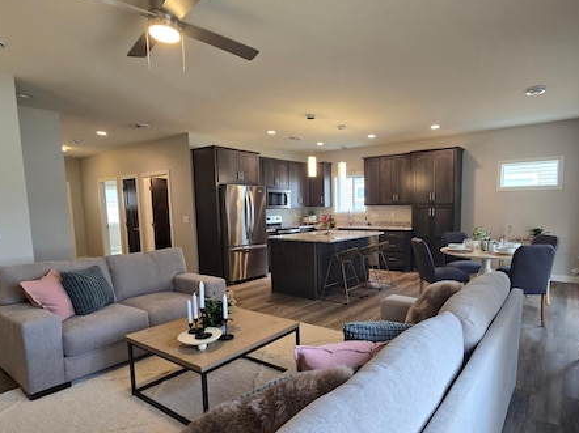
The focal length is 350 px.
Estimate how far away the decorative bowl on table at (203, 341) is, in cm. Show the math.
Endpoints: (176, 339), (222, 332)
Actual size ≈ 29.9 cm
Apparent size = √((222 - 176)² + (339 - 332)²) = 47 px
Distance from the camera = focal length × actual size / apparent size = 350 × 29.9 / 47 = 222.7 cm
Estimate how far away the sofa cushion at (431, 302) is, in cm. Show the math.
Endpoints: (450, 280), (409, 324)
Actual size ≈ 34.2 cm
Apparent size = √((450 - 409)² + (324 - 280)²) = 60 px
Distance from the camera = focal length × actual size / apparent size = 350 × 34.2 / 60 = 199.5 cm
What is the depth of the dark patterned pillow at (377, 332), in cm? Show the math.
Endpoints: (343, 327), (410, 327)
Actual size ≈ 31.4 cm
Apparent size = 410 - 343 = 67 px
Distance from the camera = focal length × actual size / apparent size = 350 × 31.4 / 67 = 164.0 cm
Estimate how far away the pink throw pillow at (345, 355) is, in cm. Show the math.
Endpoints: (294, 351), (381, 348)
Actual size ≈ 34.3 cm
Apparent size = √((381 - 294)² + (351 - 348)²) = 87 px
Distance from the camera = focal length × actual size / apparent size = 350 × 34.3 / 87 = 138.0 cm
